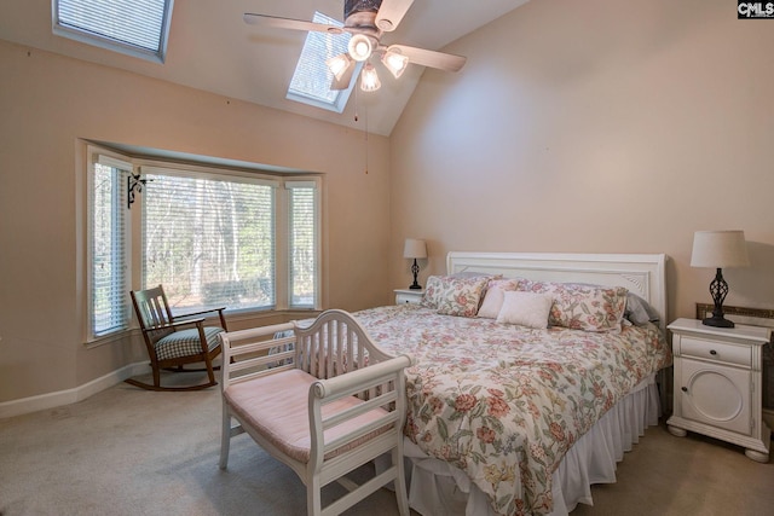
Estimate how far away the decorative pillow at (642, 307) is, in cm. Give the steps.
Edges: (626, 296), (660, 321)
True size ≈ 30.5 cm
Size in the image = √((660 − 626)² + (321 − 296)²) = 42 px
Focal length ≈ 380 px
Distance = focal length × true size ÷ size in the image = 380 × 30.5 ÷ 42 = 276.0 cm
